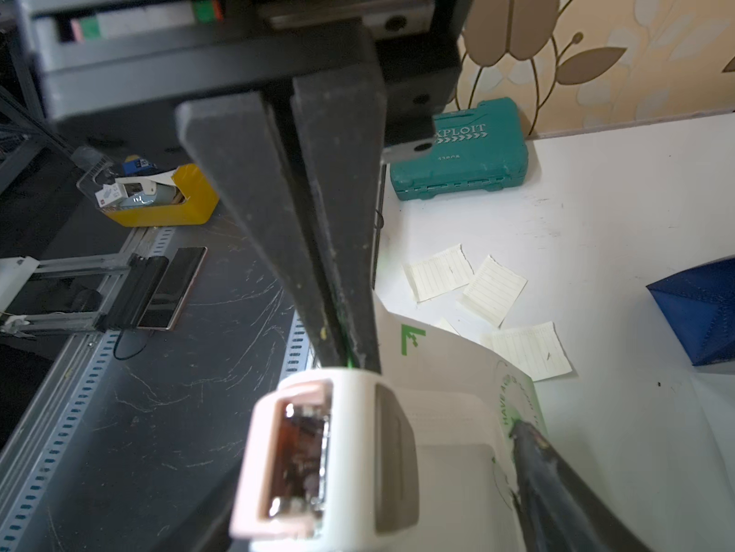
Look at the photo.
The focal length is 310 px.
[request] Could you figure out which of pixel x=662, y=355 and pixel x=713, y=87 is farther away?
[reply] pixel x=713, y=87
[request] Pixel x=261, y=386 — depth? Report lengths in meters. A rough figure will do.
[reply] approx. 0.49 m
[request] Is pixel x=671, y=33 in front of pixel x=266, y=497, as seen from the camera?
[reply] no
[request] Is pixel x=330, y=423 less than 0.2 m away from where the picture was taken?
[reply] yes
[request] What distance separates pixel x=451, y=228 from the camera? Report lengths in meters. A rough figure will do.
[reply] approx. 0.54 m
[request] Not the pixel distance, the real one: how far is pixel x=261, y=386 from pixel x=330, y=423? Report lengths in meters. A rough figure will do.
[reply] approx. 0.46 m
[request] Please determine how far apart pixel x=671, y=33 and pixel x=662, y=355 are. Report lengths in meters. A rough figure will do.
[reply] approx. 0.51 m
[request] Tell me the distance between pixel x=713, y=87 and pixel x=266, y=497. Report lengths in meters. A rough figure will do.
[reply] approx. 0.90 m
